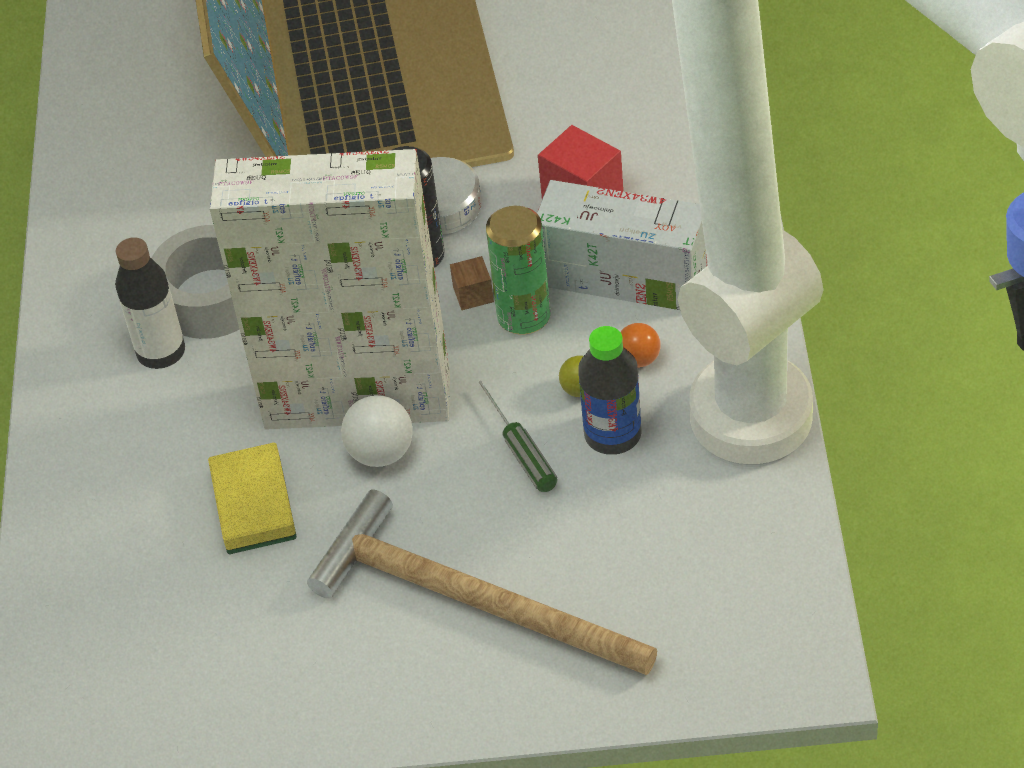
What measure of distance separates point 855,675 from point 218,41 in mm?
886

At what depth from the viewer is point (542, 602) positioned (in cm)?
216.9

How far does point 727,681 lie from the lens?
2100 millimetres

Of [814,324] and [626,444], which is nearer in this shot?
[626,444]

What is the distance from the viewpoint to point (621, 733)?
81.70 inches

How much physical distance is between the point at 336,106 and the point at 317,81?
0.046 metres

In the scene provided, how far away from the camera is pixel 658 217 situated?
2336 mm

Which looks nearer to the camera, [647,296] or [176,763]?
[176,763]

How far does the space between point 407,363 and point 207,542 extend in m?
0.248

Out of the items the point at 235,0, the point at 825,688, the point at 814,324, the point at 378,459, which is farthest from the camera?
the point at 814,324

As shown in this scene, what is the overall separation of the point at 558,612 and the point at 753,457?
24.9 centimetres

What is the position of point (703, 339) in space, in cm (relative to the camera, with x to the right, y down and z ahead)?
(17.1, -4.0, 216.2)

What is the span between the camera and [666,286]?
2357 mm

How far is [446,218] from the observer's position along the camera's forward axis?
96.34 inches

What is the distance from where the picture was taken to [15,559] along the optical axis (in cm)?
224.6

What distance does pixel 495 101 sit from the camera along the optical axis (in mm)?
2572

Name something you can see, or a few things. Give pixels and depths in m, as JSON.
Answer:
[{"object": "hammer", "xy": [464, 588], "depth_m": 2.156}]

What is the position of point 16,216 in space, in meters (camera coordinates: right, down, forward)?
(-0.705, -0.238, 3.451)
